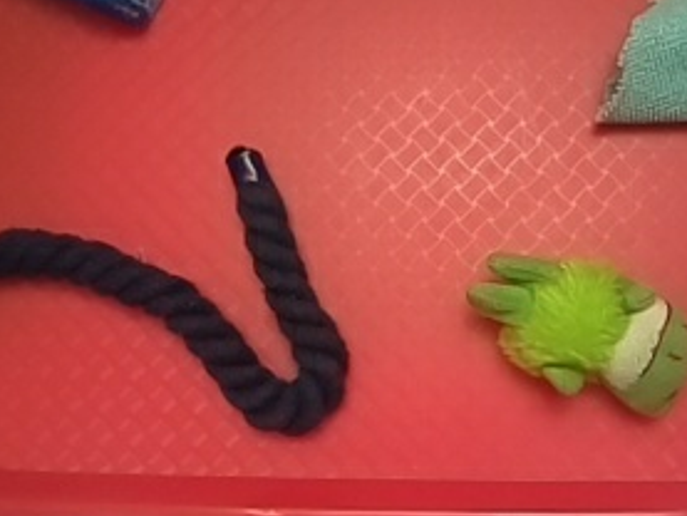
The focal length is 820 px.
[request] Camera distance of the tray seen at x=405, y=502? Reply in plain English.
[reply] It's roughly 290mm from the lens.
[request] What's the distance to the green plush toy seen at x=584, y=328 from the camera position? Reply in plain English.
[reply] Somewhere near 284mm.
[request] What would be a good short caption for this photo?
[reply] Dark rope and green toy on red
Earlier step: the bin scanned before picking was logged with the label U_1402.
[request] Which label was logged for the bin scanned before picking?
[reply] The bin was logged with the label U_1402.
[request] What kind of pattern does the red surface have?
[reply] It has a raised, woven-looking crisscross pattern.
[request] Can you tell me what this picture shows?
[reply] A dark twisted rope and a fuzzy green toy lie on a red textured surface, with a teal cloth and a blue item partly visible at the top edges.
